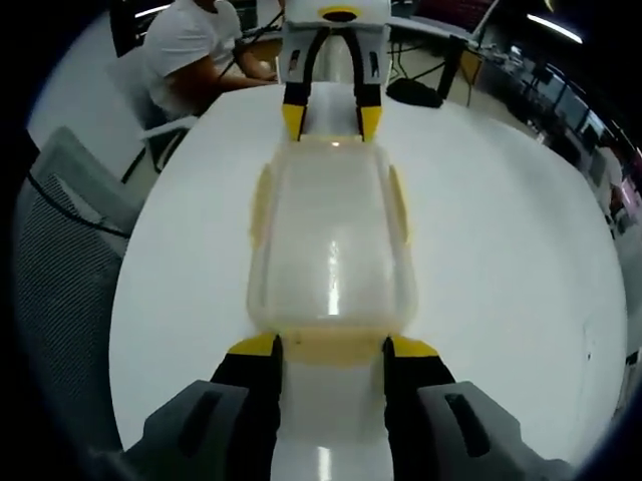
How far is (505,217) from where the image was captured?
169 millimetres

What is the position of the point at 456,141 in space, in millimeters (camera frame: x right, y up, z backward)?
(173, 138, -226)

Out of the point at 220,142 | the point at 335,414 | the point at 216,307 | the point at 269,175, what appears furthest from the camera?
the point at 220,142

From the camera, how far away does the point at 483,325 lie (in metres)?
0.122

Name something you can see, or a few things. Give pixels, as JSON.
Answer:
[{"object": "seated person", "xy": [192, 45]}]

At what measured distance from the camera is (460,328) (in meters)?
0.122

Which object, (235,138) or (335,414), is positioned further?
(235,138)

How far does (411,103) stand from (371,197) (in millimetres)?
234

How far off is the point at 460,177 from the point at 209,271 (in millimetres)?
256

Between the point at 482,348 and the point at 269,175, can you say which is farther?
the point at 269,175

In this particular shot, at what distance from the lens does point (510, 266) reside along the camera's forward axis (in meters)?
0.144

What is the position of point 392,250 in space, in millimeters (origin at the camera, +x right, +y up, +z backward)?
(45, -5, -146)

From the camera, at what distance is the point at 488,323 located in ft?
0.401

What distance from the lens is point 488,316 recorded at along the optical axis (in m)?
0.125

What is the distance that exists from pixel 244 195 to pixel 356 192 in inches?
3.82

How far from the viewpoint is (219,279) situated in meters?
0.138

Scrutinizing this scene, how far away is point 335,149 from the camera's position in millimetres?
194

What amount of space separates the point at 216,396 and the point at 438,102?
0.422m
